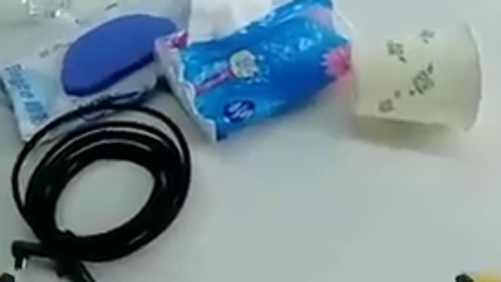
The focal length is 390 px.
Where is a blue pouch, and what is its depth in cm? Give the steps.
Location: (236, 81)
Opposite edges: (243, 28), (279, 112)
Apparent size = √((279 − 243)² + (112 − 28)²) = 91 px
Physical size ≈ 6.3 cm
Depth = focal length × physical size / apparent size = 390 × 6.3 / 91 = 27.0 cm
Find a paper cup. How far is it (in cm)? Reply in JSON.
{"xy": [415, 77], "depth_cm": 21.8}
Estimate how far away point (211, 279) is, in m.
0.200
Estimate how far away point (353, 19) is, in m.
0.352
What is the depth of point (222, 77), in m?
0.265
